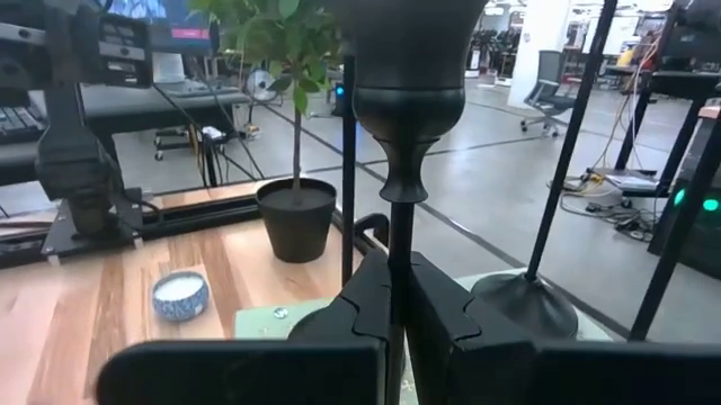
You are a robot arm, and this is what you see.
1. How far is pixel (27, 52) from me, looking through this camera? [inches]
11
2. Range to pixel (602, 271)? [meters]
2.14
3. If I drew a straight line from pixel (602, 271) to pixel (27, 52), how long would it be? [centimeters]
256
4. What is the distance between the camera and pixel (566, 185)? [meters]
3.32
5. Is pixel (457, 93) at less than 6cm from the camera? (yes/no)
No
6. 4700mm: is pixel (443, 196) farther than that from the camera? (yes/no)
No
